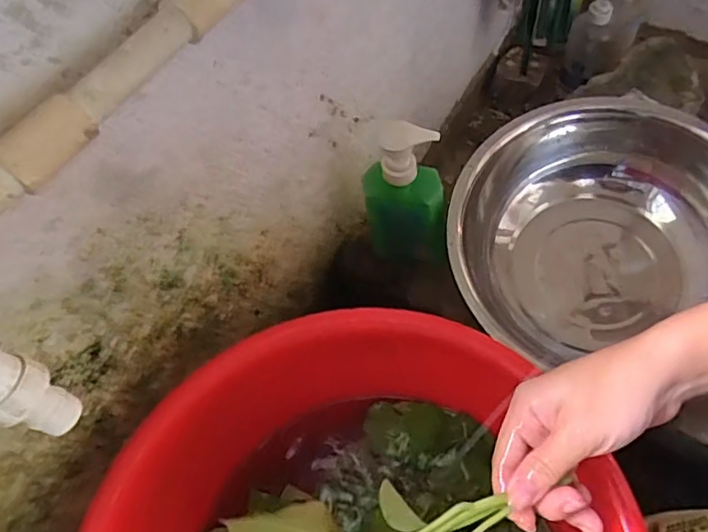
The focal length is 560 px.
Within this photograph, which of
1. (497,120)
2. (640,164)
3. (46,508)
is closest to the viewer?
(46,508)

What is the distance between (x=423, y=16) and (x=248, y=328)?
414mm

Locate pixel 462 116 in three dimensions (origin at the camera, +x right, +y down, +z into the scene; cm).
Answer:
(18.7, -25.6, 94.6)

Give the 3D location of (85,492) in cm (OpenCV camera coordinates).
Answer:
(-21.1, 17.8, 47.1)

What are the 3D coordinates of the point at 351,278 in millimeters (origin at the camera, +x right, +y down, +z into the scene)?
(-2, 15, 718)

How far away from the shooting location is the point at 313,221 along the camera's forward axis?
626 mm

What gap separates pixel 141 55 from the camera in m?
0.296

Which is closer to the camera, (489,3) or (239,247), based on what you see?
(239,247)

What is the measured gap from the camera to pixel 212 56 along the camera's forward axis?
388 millimetres

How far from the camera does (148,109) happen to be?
0.361 m

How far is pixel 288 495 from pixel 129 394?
0.162 meters

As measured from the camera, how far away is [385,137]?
0.522m

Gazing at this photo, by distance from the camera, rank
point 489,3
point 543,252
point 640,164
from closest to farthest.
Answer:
point 640,164
point 543,252
point 489,3

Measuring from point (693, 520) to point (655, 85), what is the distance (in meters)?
0.579

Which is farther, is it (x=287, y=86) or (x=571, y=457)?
(x=287, y=86)

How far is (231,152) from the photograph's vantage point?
1.484 ft

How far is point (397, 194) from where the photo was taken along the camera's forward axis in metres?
0.583

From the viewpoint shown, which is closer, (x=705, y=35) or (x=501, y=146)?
(x=501, y=146)

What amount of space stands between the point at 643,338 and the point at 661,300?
15.23 inches

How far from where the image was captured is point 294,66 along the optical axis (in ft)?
1.526

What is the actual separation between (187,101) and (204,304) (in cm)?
18.9

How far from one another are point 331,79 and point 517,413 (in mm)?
367

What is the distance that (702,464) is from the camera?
0.559 m
